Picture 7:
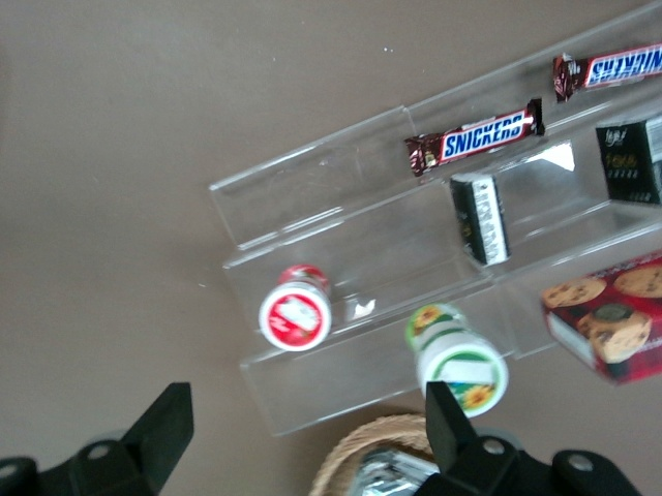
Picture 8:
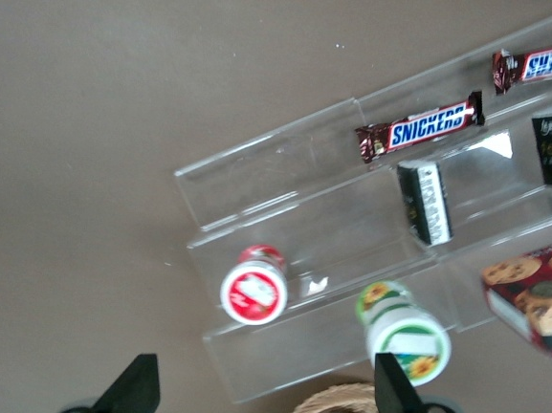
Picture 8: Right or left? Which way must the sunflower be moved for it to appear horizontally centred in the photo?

Left.

